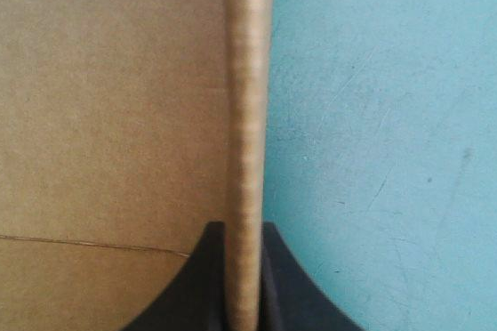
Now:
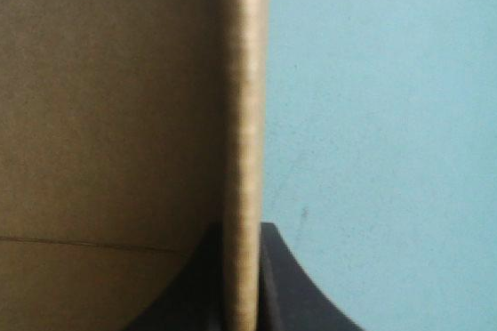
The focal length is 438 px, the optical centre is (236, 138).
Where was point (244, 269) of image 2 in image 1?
moved
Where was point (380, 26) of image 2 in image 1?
out of view
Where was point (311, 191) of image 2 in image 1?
[476, 131]
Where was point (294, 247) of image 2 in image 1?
[452, 190]
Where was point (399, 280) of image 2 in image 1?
out of view
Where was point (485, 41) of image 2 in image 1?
out of view
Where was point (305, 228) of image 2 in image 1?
[467, 170]
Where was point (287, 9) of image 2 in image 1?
out of view
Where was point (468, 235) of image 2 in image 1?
out of view
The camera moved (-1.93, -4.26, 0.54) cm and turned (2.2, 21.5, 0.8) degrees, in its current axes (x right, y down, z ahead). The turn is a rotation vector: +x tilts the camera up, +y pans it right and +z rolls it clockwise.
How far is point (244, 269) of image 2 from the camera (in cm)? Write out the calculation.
Same point in image 1: it moved, so can't triangulate
Depth: about 8.3 cm
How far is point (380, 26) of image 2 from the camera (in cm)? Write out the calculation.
Same point in image 1: out of view, so can't triangulate
Depth: about 48.5 cm
